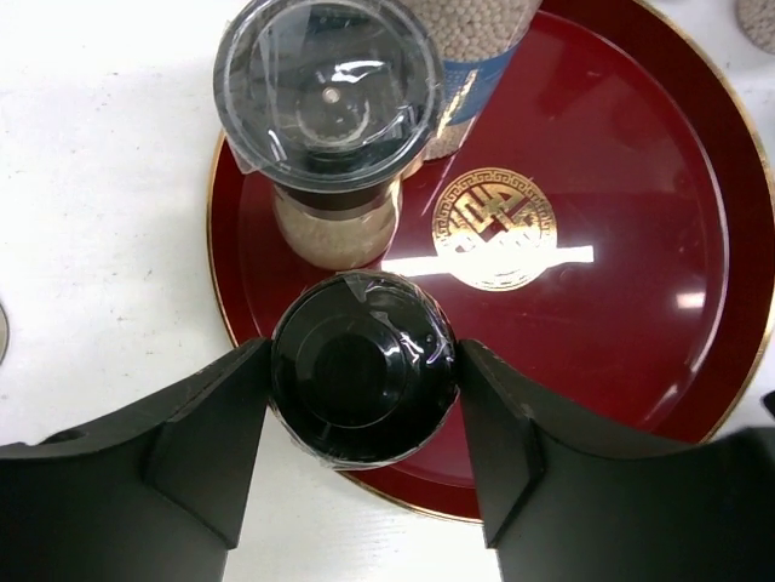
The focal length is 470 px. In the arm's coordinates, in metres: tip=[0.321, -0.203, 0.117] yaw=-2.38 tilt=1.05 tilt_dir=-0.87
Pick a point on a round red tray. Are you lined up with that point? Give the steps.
Round red tray: at (630, 243)
Spot straight below the gripper: (363, 350)
Offset right in the image ≈ 0.160 m
Offset up in the image ≈ 0.067 m
Image right, in the arm's axes = (cos(yaw), sin(yaw)) = (cos(-2.38), sin(-2.38)) = (-0.724, -0.690)
Image up, in the arm's axes = (-sin(yaw), cos(yaw)) = (0.690, -0.724)
Move = offset right × image right + offset up × image up = 0.160 × (-0.724, -0.690) + 0.067 × (0.690, -0.724) = (-0.070, -0.159) m
Goal = tip + move = (0.321, -0.203) + (-0.070, -0.159) = (0.251, -0.362) m
Distance to move = √((-0.070)² + (-0.159)²) = 0.174 m
Lined up (within 0.02 m)? 0.174 ≥ 0.02, so no
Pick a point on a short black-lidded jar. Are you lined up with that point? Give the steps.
Short black-lidded jar: at (363, 382)
Spot straight below the gripper: (363, 350)
Offset right in the image ≈ -0.002 m
Offset up in the image ≈ -0.009 m
Image right, in the arm's axes = (cos(yaw), sin(yaw)) = (cos(-2.38), sin(-2.38)) = (-0.724, -0.690)
Image up, in the arm's axes = (-sin(yaw), cos(yaw)) = (0.690, -0.724)
Move = offset right × image right + offset up × image up = -0.002 × (-0.724, -0.690) + (-0.009) × (0.690, -0.724) = (-0.005, 0.008) m
Goal = tip + move = (0.321, -0.203) + (-0.005, 0.008) = (0.316, -0.195) m
Distance to move = √((-0.005)² + 0.008²) = 0.009 m
Lined up (within 0.02 m)? 0.009 < 0.02, so yes
